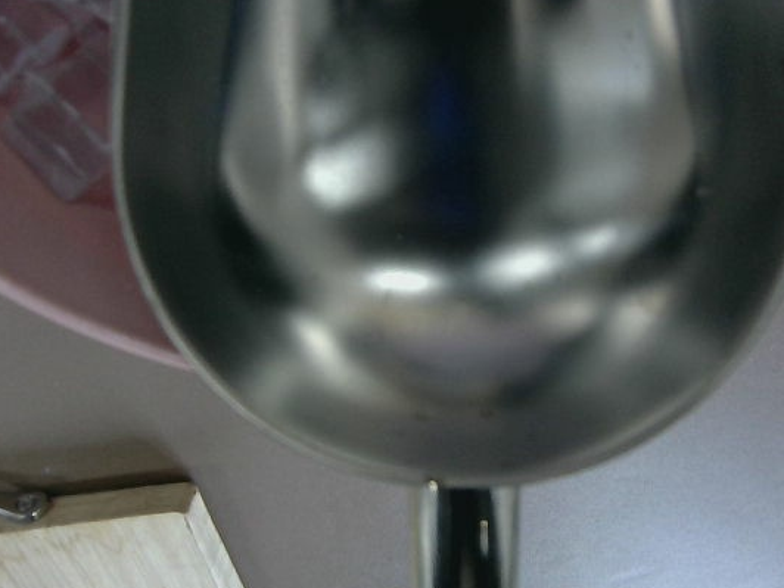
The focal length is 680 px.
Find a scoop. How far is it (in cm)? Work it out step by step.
Location: (464, 176)
Edges: (137, 268), (783, 268)
Size in pixels = 783 - 137 = 646 px
Physical size ~ 10.2 cm
Distance = focal length * physical size / size in pixels = 680 * 10.2 / 646 = 10.7 cm
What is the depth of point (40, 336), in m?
0.241
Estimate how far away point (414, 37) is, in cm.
11.9
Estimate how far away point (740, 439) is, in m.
0.266
